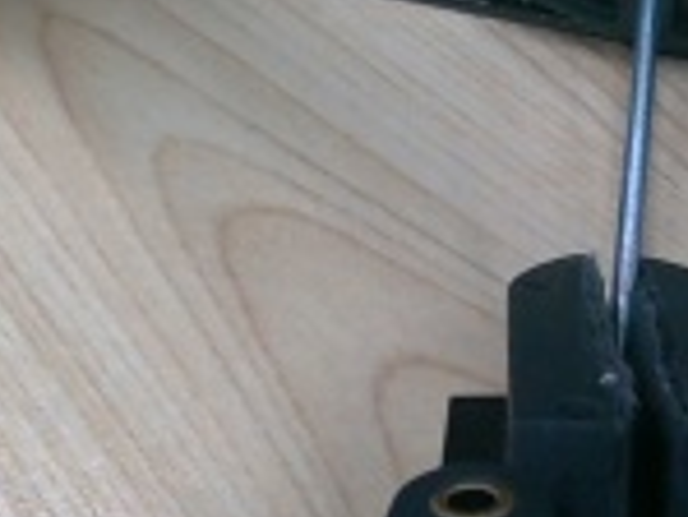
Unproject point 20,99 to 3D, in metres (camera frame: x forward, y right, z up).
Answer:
(0.145, -0.042, 0.021)

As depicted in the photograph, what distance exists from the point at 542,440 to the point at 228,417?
0.163 feet

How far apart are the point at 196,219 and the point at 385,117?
0.092 feet

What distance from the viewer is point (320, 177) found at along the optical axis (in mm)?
132

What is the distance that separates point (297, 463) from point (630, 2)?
0.064 m

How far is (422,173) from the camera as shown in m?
0.130

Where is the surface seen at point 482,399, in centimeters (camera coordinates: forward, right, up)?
(9.0, 1.3, -1.3)

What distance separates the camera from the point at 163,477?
0.112m

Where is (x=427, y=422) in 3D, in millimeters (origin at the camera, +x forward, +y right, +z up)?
(111, 10, -18)

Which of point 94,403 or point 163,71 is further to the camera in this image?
point 163,71

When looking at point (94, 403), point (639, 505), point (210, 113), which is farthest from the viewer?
point (210, 113)

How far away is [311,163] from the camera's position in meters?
0.133

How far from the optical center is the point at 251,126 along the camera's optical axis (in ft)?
0.452

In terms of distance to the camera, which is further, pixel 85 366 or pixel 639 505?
pixel 85 366

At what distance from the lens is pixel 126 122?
14.0 cm

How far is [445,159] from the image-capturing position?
0.131 meters

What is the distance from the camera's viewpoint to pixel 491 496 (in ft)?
0.237

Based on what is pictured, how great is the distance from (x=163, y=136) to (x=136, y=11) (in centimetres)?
2.4

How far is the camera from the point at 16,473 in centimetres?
11.4

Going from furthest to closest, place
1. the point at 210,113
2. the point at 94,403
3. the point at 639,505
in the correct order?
1. the point at 210,113
2. the point at 94,403
3. the point at 639,505

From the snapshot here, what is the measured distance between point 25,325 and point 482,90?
6.5cm

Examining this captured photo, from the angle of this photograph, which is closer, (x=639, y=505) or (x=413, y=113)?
(x=639, y=505)

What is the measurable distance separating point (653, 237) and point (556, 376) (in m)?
0.050
